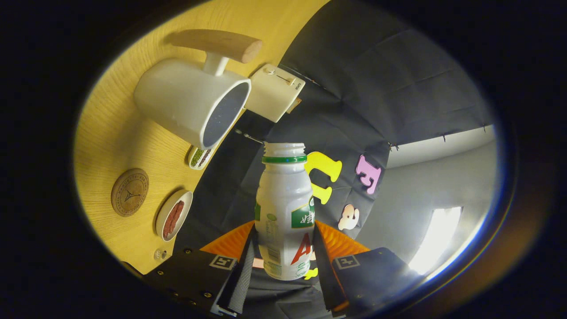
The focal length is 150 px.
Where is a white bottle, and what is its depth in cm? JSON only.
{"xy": [284, 211], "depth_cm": 9.9}
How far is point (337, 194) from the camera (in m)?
0.846
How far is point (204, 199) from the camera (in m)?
0.607
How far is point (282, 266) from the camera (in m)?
0.105
